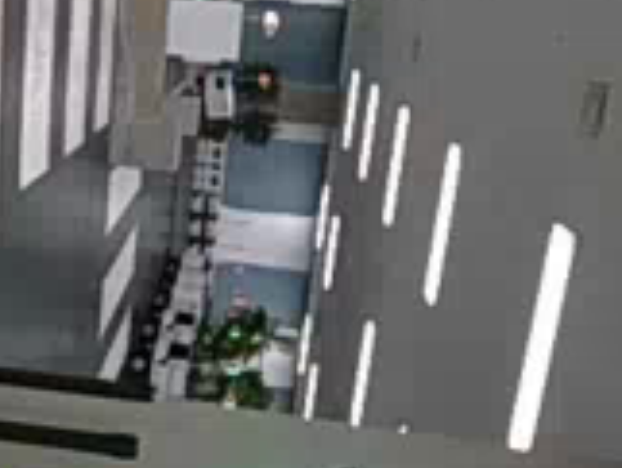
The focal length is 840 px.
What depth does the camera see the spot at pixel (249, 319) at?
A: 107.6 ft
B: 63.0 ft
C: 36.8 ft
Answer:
C
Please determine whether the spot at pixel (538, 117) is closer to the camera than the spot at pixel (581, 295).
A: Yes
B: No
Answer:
B
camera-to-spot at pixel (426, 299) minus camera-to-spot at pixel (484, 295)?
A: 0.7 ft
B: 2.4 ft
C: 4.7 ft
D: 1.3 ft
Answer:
C
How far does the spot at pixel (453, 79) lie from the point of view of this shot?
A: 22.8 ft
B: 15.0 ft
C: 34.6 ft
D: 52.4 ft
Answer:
A
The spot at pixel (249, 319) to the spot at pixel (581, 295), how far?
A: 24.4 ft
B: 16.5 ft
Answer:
A
